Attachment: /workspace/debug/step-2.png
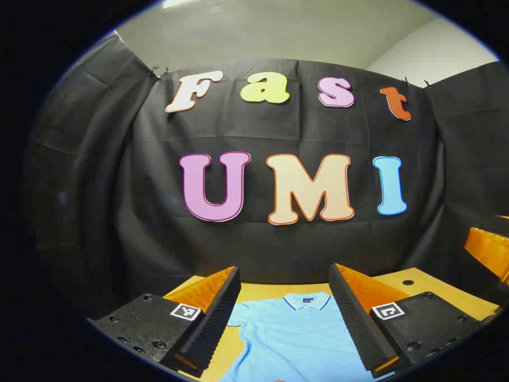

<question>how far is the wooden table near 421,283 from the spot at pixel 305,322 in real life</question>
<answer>49.4 cm</answer>
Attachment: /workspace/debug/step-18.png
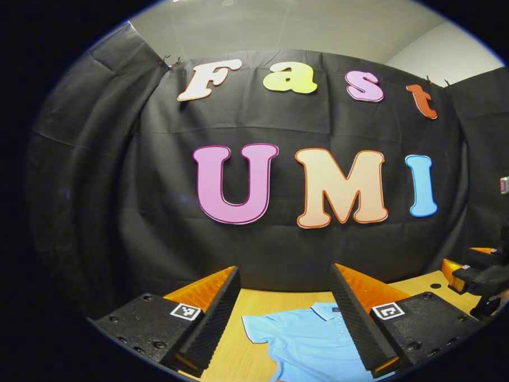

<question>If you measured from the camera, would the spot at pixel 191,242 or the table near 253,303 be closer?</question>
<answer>The table near 253,303</answer>
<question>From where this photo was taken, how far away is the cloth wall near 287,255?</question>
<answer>56.9 cm</answer>
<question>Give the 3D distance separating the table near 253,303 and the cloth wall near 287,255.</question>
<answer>23.2 cm</answer>
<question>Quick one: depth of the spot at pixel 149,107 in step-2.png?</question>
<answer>84.5 cm</answer>
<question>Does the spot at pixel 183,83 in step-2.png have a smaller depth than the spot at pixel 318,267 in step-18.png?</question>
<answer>No</answer>
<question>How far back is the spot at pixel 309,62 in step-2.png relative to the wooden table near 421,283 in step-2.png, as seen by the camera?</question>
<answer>38.3 cm</answer>
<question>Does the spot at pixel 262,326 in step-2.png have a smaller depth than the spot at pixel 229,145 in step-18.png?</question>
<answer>Yes</answer>
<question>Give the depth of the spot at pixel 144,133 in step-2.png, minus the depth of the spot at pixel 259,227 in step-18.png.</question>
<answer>21.5 cm</answer>
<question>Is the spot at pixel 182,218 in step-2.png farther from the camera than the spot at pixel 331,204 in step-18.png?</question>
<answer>Yes</answer>
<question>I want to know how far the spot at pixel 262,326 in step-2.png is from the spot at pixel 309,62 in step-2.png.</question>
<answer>136.9 cm</answer>
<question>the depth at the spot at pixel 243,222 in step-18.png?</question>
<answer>59.4 cm</answer>
